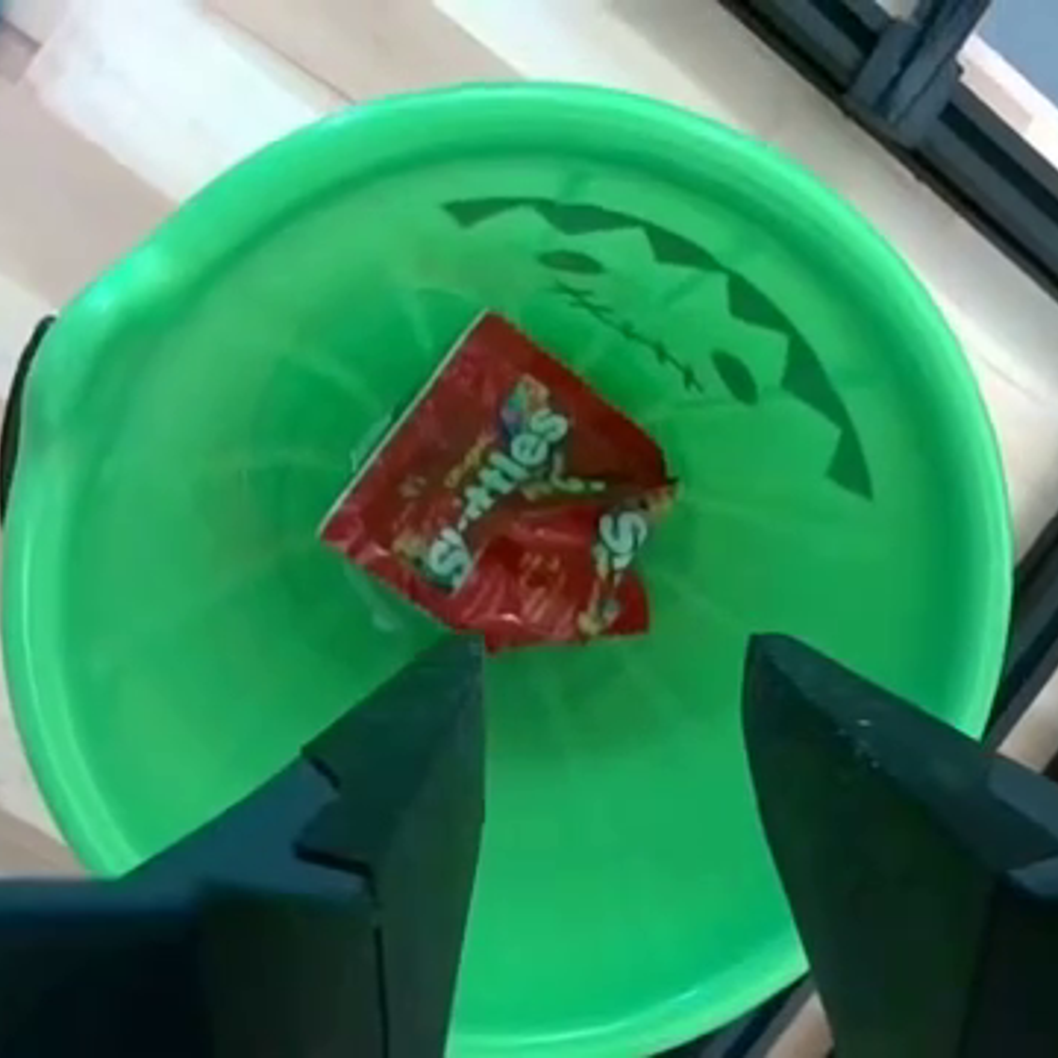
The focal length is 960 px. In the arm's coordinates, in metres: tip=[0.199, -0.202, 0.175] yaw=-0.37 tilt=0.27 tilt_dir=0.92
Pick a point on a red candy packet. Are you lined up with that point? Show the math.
Red candy packet: pixel (501, 509)
Spot straight below the gripper: (545, 536)
Error right in the picture ~ -0.011 m
Error up in the picture ~ 0.007 m
Picture right, in the arm's axes = (cos(yaw), sin(yaw)) = (cos(-0.37), sin(-0.37)) = (0.932, -0.362)
Picture up, in the arm's axes = (-sin(yaw), cos(yaw)) = (0.362, 0.932)
Move = error right * picture right + error up * picture up = -0.011 * (0.932, -0.362) + 0.007 * (0.362, 0.932) = (-0.008, 0.011) m
Goal = tip + move = (0.199, -0.202) + (-0.008, 0.011) = (0.191, -0.191) m
Length of the move = sqrt((-0.008)**2 + 0.011**2) = 0.014 m
Lined up (within 0.02 m)? 0.014 < 0.02, so yes
